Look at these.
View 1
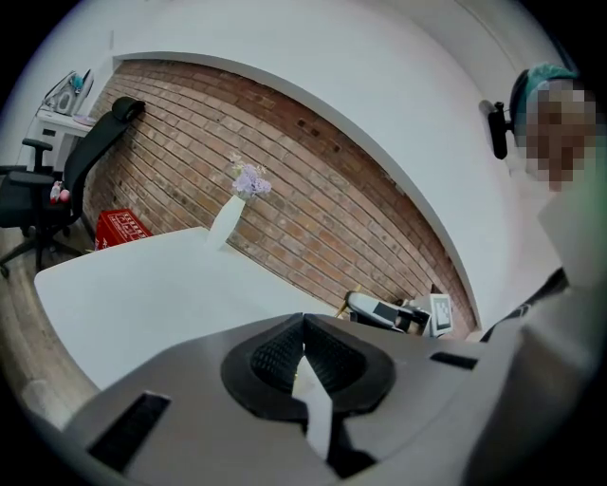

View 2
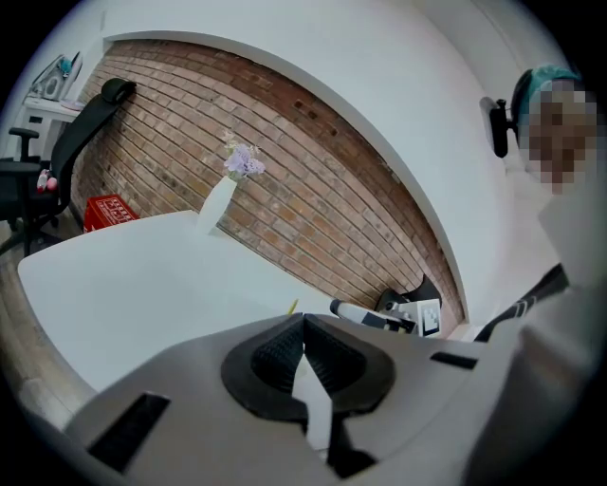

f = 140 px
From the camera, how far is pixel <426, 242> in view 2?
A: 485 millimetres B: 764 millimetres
B: 764 millimetres
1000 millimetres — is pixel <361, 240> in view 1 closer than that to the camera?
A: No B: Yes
B: Yes
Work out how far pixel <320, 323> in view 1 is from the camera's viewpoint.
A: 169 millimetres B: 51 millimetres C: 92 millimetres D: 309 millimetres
C: 92 millimetres
